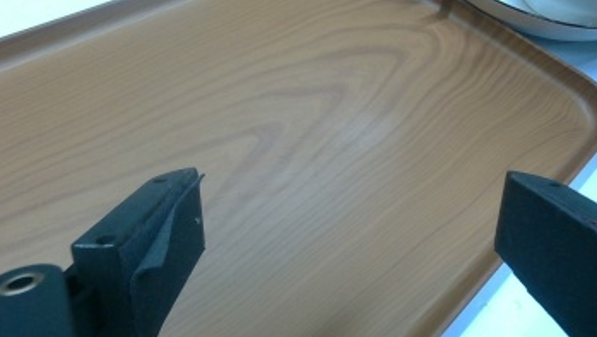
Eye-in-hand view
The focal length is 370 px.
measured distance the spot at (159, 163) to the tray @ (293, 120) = 7.3 centimetres
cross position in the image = not found
